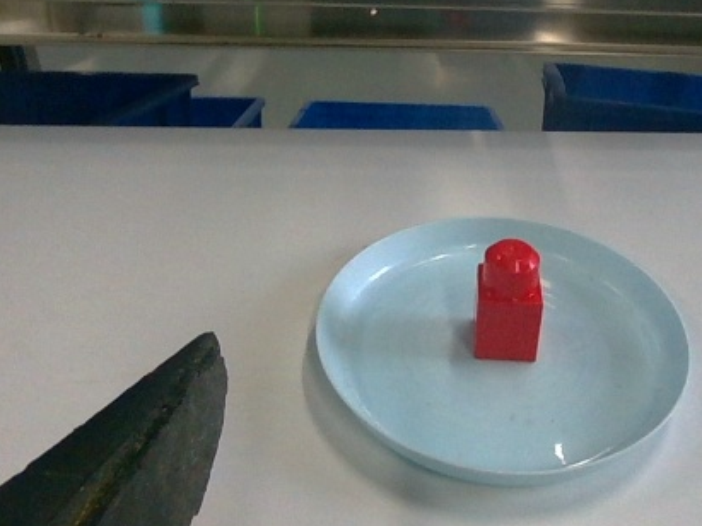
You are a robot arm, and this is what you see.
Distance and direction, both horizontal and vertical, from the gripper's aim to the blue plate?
left by 3.4 centimeters / down by 16.7 centimeters

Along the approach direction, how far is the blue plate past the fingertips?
17.4 centimeters

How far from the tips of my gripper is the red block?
22.0 centimeters

